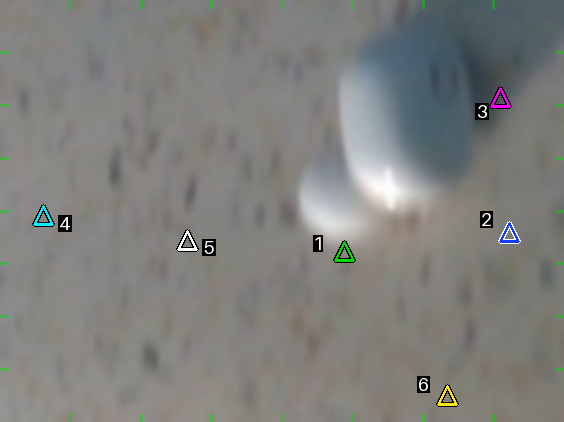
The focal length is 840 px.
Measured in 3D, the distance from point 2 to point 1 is 2.3cm.
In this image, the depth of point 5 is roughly 13.2cm.
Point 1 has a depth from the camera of 11.8cm.
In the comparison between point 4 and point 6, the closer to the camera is point 6.
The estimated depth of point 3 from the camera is 10.7cm.
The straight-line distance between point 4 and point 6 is 7.9cm.
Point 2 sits 10.6cm from the camera.
